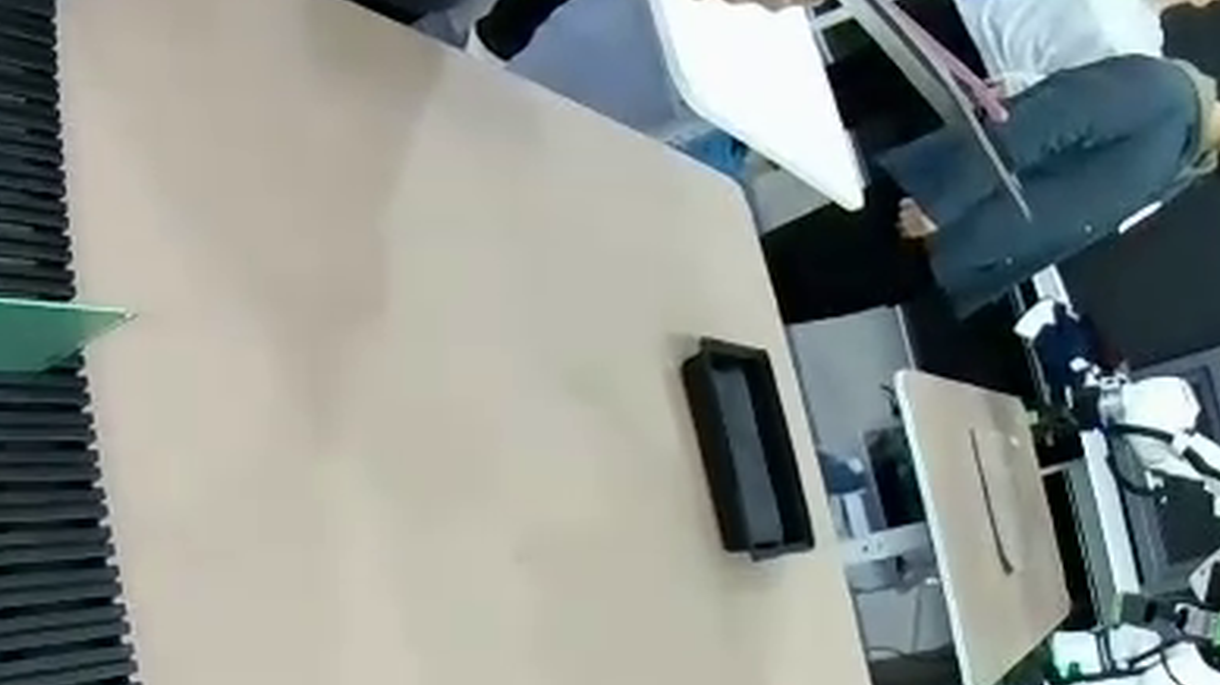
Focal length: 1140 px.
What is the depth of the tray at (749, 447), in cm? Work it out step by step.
Actual size ≈ 19.1 cm
Opposite edges: (719, 340), (772, 553)
Apparent size = sqrt((772 - 719)^2 + (553 - 340)^2) = 219 px
Distance from the camera = focal length * actual size / apparent size = 1140 * 19.1 / 219 = 99.4 cm
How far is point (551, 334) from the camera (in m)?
0.782
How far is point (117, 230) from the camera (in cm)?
48.6
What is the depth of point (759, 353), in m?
1.027
